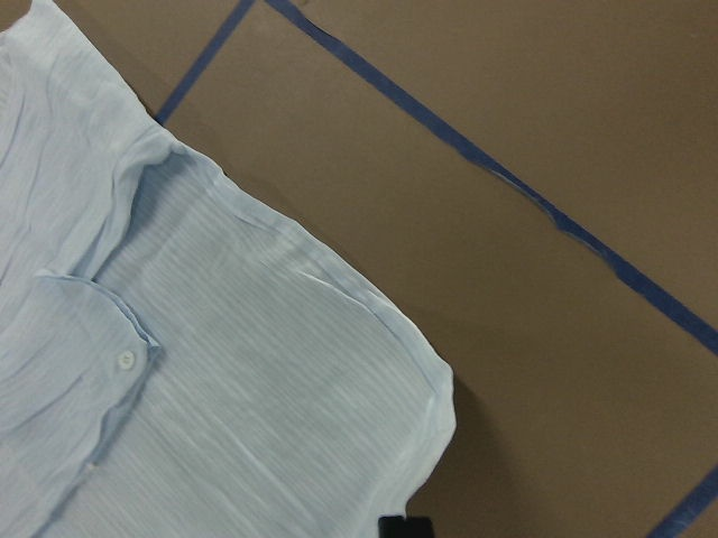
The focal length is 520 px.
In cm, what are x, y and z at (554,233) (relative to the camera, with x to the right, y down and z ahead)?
(11.0, -1.9, 29.3)

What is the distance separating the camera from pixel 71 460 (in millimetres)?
366

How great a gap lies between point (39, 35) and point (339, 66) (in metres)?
0.242

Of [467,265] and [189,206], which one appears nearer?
[467,265]

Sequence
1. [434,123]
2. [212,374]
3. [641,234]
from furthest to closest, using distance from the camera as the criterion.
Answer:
[212,374] → [434,123] → [641,234]

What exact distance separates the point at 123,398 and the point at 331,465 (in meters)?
0.156

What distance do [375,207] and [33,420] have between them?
293mm

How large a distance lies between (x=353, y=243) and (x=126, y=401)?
0.638 feet

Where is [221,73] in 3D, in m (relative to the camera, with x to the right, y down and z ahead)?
(-0.096, -0.135, 0.360)

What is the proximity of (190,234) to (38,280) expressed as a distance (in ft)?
0.420

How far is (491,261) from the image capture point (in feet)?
0.989

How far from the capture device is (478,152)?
308mm

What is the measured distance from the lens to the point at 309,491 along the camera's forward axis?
31.9 centimetres

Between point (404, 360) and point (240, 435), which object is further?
point (240, 435)

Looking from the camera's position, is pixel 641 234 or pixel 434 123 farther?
pixel 434 123

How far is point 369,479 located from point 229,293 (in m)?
0.147

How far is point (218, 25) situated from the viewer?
36.4cm

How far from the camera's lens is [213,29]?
1.196 ft

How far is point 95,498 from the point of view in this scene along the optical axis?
35.9cm

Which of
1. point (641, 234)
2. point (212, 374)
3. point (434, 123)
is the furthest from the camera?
point (212, 374)

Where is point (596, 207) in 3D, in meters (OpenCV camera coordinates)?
(0.131, -0.033, 0.289)

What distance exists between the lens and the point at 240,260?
1.125 feet

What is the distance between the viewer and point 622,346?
280mm
